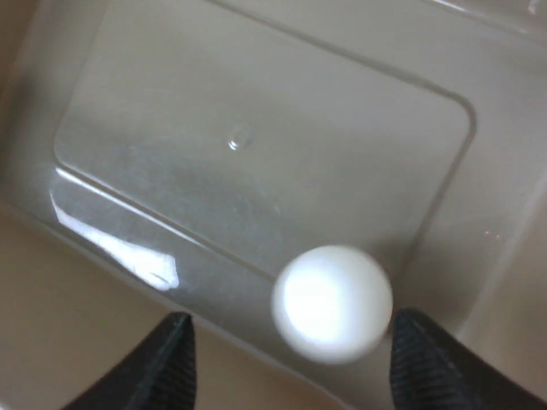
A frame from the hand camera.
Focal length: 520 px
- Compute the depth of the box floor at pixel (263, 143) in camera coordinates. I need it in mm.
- ~226mm
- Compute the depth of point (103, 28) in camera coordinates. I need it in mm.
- ~250mm
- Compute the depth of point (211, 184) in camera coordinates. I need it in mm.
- ~232mm
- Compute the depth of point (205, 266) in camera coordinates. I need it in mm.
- ~231mm
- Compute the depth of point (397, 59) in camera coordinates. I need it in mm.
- ~211mm
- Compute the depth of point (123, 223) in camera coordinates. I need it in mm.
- ~243mm
